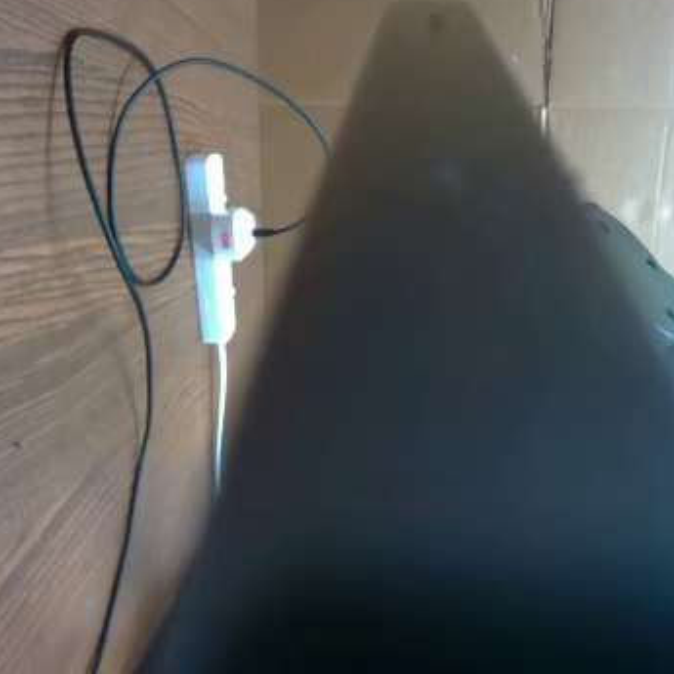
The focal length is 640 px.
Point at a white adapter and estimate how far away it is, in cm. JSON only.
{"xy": [221, 225], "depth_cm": 65.0}
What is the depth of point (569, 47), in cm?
95.0
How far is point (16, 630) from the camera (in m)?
0.361
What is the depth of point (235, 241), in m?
0.655
